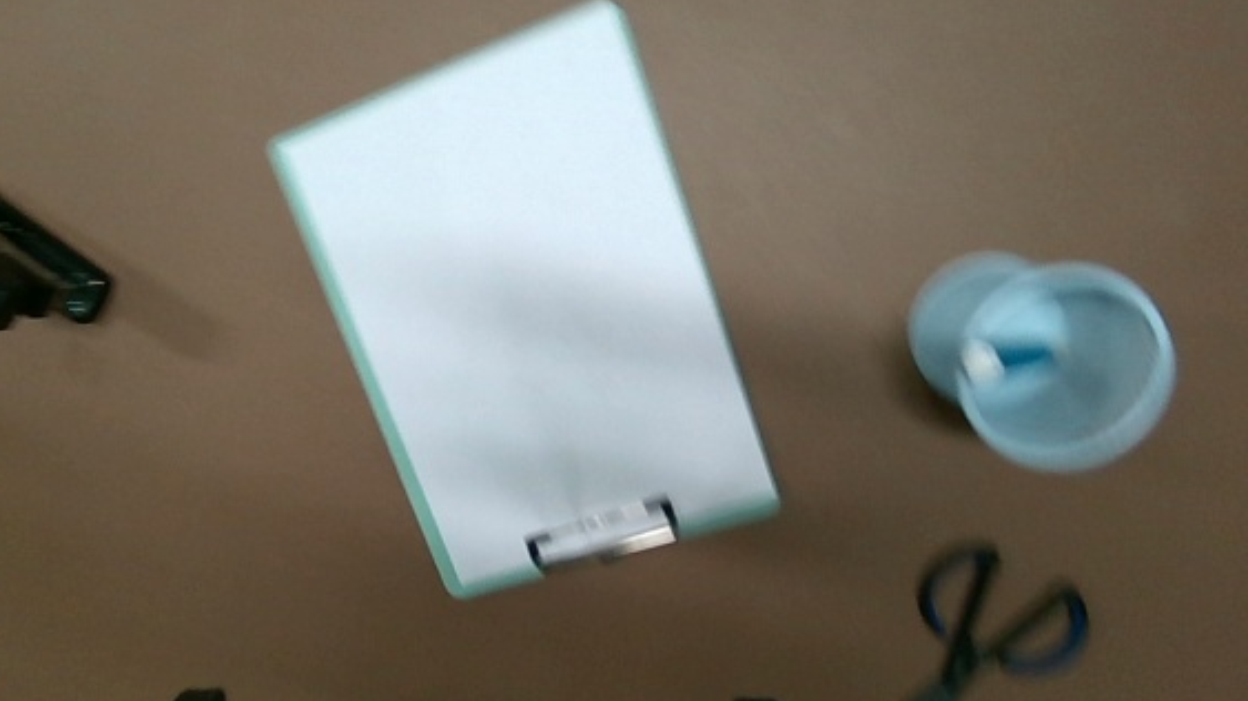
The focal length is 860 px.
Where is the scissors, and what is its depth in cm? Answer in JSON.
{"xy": [963, 659], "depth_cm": 52.3}
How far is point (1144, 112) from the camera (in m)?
0.446
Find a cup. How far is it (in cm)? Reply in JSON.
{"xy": [1071, 404], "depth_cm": 43.5}
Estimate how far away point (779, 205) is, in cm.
48.4
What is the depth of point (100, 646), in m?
0.620
